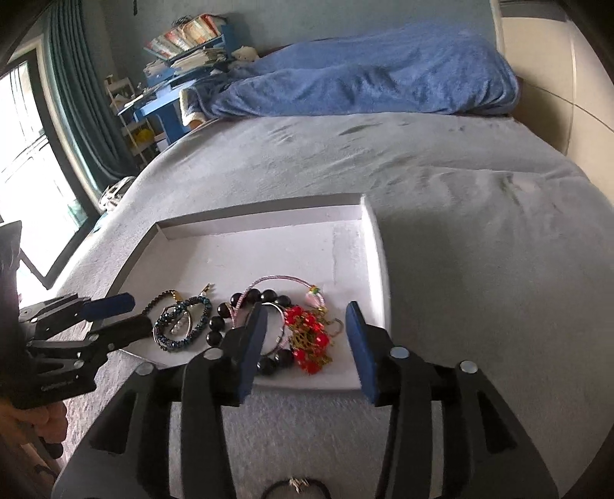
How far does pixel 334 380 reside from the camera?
0.485 feet

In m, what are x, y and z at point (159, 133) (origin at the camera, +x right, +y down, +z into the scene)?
(-1.310, -1.071, 1.642)

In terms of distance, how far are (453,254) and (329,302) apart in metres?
0.135

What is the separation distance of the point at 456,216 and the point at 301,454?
0.936ft

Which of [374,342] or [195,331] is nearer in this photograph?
[374,342]

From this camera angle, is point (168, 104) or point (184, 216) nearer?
point (184, 216)

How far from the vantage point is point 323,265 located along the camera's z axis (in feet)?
0.738

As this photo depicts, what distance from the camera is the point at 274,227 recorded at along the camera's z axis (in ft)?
0.914

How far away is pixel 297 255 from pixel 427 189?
20.7cm

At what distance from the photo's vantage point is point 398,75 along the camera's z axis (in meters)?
0.634

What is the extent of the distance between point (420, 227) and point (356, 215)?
75 mm

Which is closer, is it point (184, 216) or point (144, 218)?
point (184, 216)

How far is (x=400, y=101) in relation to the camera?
0.638 meters

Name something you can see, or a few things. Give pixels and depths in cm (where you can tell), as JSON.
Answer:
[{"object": "tray", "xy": [378, 268], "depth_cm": 17.4}, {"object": "black band", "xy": [293, 484]}]

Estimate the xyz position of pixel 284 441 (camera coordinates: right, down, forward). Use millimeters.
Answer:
(-13, 128, 121)

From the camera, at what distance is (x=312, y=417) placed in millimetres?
132

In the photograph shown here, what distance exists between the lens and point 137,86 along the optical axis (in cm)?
129.3

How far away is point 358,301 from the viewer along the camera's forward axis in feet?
0.625
